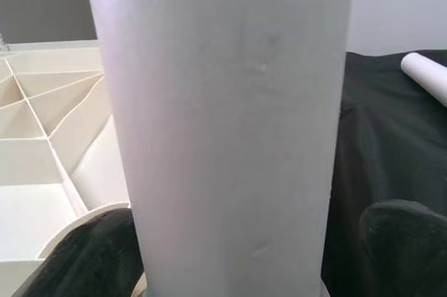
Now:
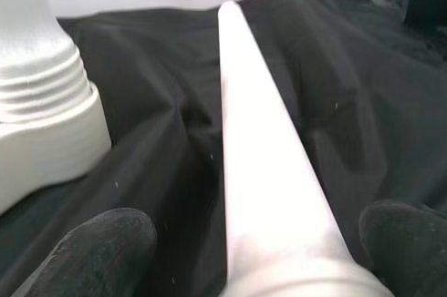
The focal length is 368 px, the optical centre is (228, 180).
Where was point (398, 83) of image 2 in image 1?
out of view
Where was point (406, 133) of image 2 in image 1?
out of view
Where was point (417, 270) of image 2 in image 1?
on the gripper
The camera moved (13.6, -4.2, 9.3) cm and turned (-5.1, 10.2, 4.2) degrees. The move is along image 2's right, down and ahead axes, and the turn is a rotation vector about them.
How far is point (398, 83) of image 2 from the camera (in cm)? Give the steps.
Match in image 1: out of view, so can't triangulate
Depth: about 19.8 cm
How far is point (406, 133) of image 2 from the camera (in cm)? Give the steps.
Match in image 1: out of view, so can't triangulate
Depth: about 16.0 cm
